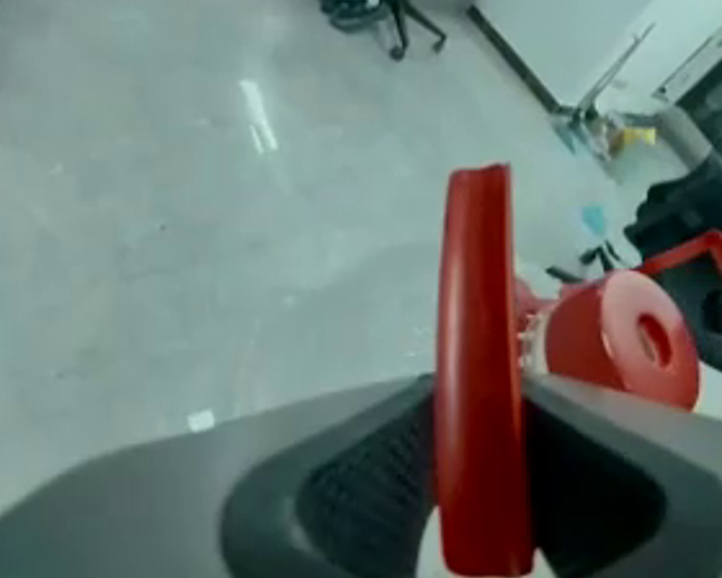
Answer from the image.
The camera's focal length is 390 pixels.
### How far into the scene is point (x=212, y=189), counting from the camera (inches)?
38.5 inches

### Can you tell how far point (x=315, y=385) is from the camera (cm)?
87.9 centimetres

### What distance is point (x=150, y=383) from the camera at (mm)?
770 millimetres

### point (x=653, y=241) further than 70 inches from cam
No

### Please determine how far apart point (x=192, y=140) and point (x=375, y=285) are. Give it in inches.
24.6 inches

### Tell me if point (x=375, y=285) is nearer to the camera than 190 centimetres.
Yes

